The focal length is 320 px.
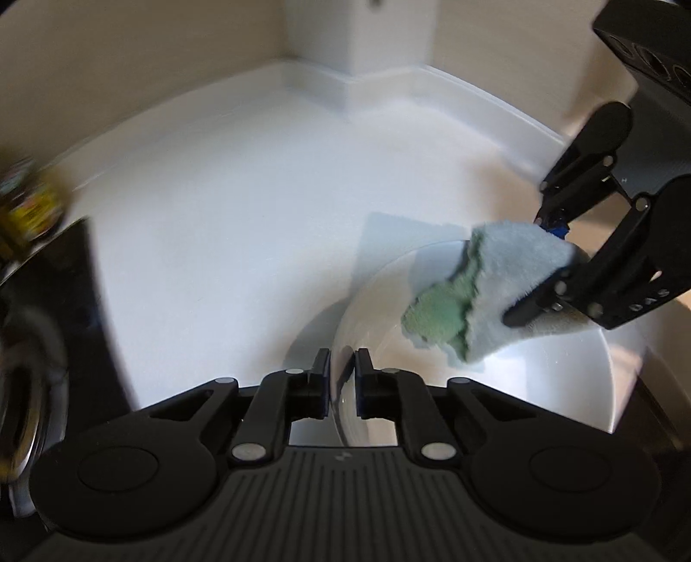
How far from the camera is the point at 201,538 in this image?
3.5 centimetres

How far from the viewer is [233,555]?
3.4 cm

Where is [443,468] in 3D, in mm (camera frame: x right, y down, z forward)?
(20, 35, 54)

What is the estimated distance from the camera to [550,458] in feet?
0.161

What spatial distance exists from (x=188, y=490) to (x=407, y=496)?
0.039 m

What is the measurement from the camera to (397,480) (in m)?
0.051

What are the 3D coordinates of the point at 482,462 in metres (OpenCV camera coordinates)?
(0.027, 0.034, 0.052)

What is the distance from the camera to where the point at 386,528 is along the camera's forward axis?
0.133 ft

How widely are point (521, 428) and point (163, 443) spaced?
0.257ft

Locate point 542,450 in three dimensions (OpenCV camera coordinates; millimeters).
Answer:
(42, 34, 52)

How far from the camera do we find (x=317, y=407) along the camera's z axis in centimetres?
10.4

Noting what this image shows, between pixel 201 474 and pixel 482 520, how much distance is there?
2.00 inches

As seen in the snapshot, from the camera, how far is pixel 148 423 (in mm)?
62

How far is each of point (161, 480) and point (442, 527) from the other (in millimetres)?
50

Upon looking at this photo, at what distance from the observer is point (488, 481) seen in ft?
0.153

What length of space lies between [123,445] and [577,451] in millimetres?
98

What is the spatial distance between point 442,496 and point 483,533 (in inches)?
0.42

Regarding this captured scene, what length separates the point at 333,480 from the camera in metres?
0.051
